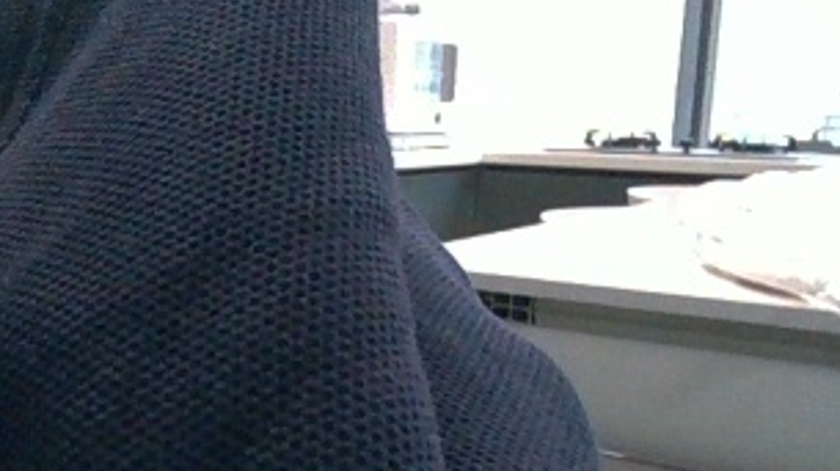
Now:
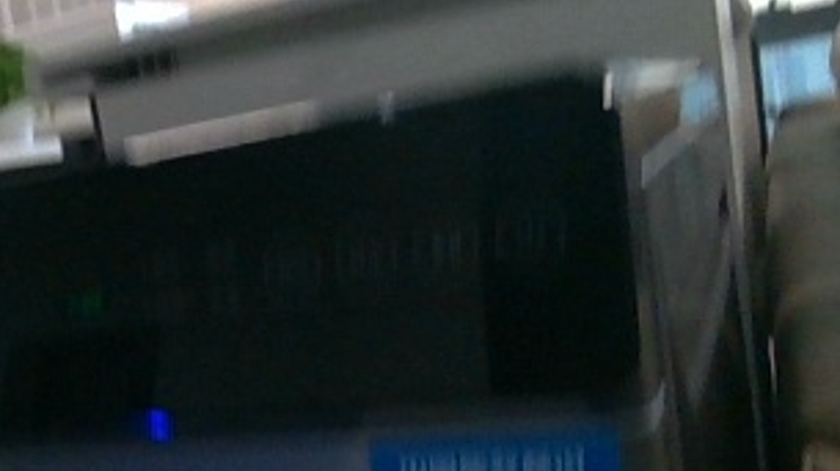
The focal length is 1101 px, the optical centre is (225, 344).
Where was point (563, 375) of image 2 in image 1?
out of view
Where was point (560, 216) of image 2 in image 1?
out of view
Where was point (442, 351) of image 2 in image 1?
out of view
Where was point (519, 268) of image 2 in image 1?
out of view
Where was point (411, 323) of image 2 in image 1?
out of view
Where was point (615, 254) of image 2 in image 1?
out of view
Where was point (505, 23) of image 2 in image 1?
out of view
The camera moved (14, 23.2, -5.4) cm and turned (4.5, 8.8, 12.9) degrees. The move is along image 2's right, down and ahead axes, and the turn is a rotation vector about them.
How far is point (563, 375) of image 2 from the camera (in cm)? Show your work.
Match in image 1: out of view, so can't triangulate
Depth by eye ≈ 27.0 cm
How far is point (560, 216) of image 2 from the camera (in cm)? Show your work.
Match in image 1: out of view, so can't triangulate
Depth by eye ≈ 26.6 cm
